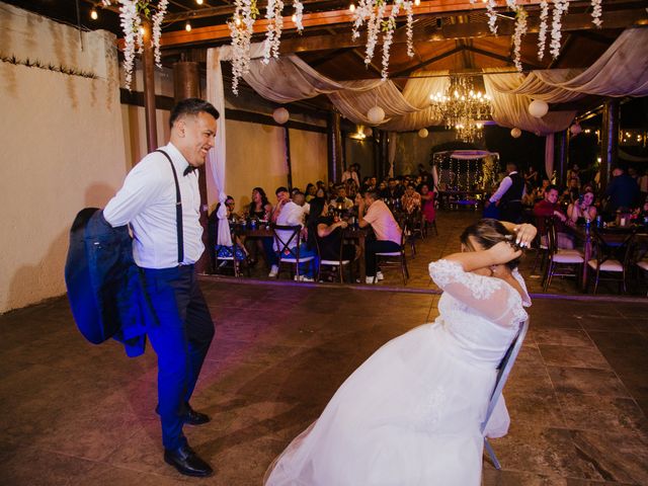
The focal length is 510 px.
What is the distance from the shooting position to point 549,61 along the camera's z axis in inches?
348

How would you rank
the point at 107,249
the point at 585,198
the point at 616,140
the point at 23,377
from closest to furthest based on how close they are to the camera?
1. the point at 107,249
2. the point at 23,377
3. the point at 585,198
4. the point at 616,140

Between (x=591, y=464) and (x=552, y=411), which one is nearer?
(x=591, y=464)

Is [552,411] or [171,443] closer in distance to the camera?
[171,443]

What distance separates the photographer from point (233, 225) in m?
6.85

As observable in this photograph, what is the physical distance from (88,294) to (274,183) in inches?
374

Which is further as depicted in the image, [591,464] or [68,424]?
[68,424]

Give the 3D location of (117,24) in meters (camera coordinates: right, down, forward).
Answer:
(-2.49, -2.63, 6.12)

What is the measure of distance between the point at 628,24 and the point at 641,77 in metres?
0.67

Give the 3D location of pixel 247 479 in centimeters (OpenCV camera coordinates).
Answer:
(-35, 108, 233)

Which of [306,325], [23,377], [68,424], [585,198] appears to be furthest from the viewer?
[585,198]

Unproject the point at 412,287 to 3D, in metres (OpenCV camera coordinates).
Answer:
(1.05, 0.52, 6.04)

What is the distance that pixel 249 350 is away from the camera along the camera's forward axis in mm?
3867

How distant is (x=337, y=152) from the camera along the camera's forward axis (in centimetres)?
1285

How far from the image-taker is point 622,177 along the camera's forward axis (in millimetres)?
8641

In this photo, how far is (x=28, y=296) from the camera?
5250 millimetres

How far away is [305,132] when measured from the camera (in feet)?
45.3

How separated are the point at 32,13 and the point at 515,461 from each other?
5.87m

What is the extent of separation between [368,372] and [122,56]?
6.18 m

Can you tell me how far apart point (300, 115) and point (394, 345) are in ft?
39.1

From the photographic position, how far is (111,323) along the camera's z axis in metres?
2.40

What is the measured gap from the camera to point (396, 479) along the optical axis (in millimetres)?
1867

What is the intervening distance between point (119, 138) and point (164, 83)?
2047 millimetres
